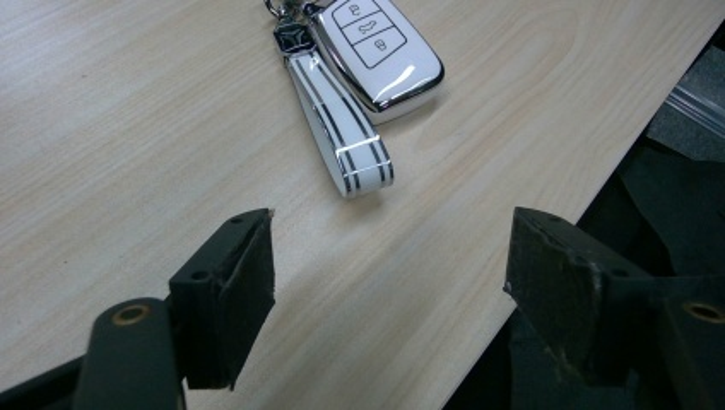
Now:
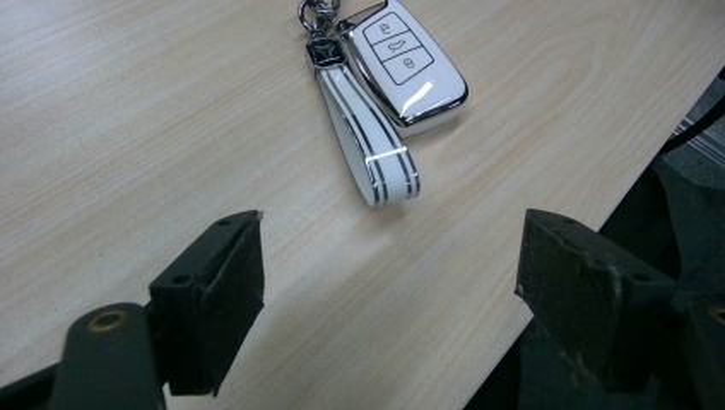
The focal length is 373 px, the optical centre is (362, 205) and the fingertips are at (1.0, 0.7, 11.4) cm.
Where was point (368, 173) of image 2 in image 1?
[339, 164]
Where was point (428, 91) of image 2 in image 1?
[403, 74]
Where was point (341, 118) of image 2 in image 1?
[311, 108]
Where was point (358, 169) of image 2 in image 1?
[330, 160]
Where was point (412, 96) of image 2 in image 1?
[385, 79]
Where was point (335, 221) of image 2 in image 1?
[310, 213]
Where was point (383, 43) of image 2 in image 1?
[353, 26]
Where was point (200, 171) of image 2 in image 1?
[168, 170]
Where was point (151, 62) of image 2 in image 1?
[112, 58]
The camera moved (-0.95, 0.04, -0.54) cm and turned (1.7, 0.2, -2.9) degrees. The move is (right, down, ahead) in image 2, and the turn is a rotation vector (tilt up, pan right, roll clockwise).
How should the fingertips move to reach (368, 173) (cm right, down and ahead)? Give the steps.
Same point in image 1: (339, 164)
Lens distortion: small
With the camera's turn undone = (339, 164) rotated by (-1.7, -0.2, 2.9) degrees = (340, 174)
Parallax in x = 340 - 368 = -28 px
Pixels from centre = 340 - 362 = -22 px
Depth = (focal length * move right - pixels from centre * move ahead) / parallax = (373 * (-0.95) - (-22) * (-0.54)) / (-28) = (-354.35 - 11.88) / (-28) = -366.23 / (-28) = 13.1 cm
Right of the camera = (x - centre x) * depth / focal length = (368 - 362) * 13.1 / 373 = 0.2 cm
Down from the camera = (y - centre y) * depth / focal length = (173 - 205) * 13.1 / 373 = -1.1 cm
Offset = (right, down, depth) - fingertips = (0.2, -1.1, 13.1) - (1.0, 0.7, 11.4) = (-0.8, -1.8, 1.7) cm
Between the fingers? no
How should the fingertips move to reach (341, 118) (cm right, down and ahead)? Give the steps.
Same point in image 1: (311, 108)
Lens distortion: small
With the camera's turn undone = (311, 108) rotated by (-1.7, -0.2, 2.9) degrees = (315, 117)
Parallax in x = 315 - 341 = -26 px
Pixels from centre = 315 - 362 = -47 px
Depth = (focal length * move right - pixels from centre * move ahead) / parallax = (373 * (-0.95) - (-47) * (-0.54)) / (-26) = (-354.35 - 25.38) / (-26) = -379.73 / (-26) = 14.6 cm
Right of the camera = (x - centre x) * depth / focal length = (341 - 362) * 14.6 / 373 = -0.8 cm
Down from the camera = (y - centre y) * depth / focal length = (118 - 205) * 14.6 / 373 = -3.4 cm
Offset = (right, down, depth) - fingertips = (-0.8, -3.4, 14.6) - (1.0, 0.7, 11.4) = (-1.8, -4.1, 3.2) cm
Between the fingers? no
